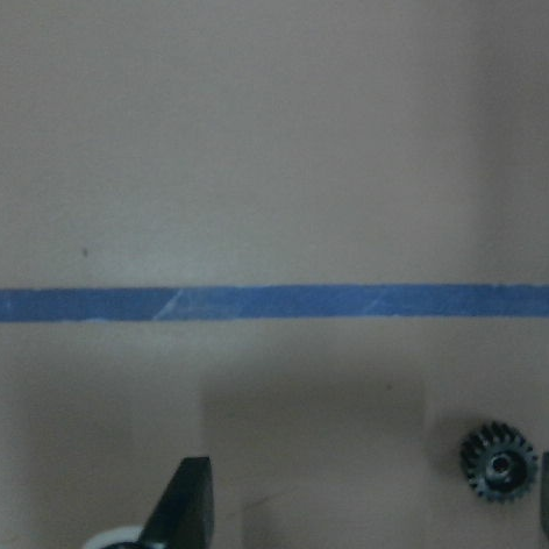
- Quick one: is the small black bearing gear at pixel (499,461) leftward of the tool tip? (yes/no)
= No
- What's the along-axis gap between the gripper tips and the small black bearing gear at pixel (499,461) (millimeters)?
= 6
